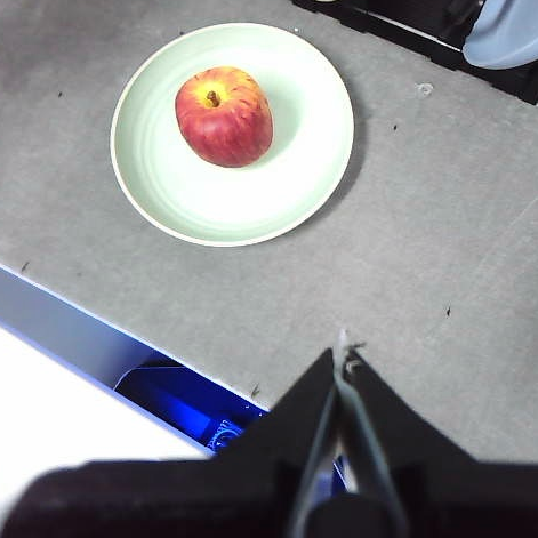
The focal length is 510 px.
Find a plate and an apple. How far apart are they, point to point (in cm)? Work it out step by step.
Plate: at (207, 203), depth ≈ 42.8 cm
Apple: at (222, 106), depth ≈ 37.6 cm
Difference in the image plane ≈ 6.9 cm
Depth difference = 42.8 − 37.6 = 5.2 cm
Distance = √(difference in the image plane² + depth difference²) = √(6.9² + 5.2²) = 8.6 cm
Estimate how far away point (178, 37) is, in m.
0.474
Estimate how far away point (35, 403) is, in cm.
39.1
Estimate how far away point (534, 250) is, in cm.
41.4
